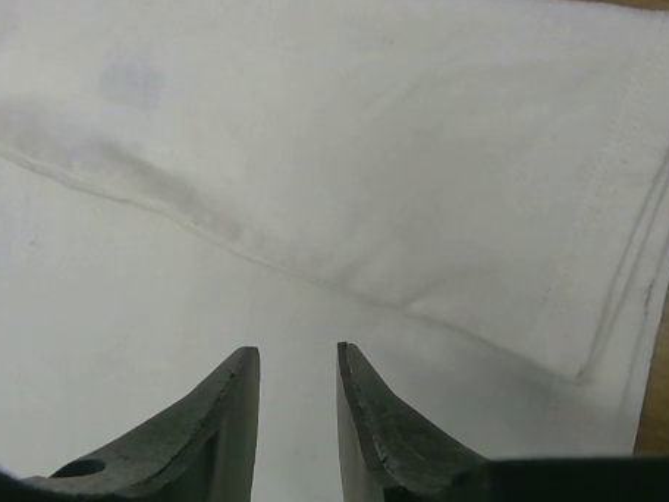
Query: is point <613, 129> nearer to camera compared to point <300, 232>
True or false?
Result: true
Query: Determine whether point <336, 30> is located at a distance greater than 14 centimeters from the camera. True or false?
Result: true
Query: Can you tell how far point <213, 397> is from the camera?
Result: 10.4 centimeters
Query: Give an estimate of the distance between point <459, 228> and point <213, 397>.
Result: 11.8 centimeters
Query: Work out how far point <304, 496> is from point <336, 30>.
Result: 17.1 centimeters
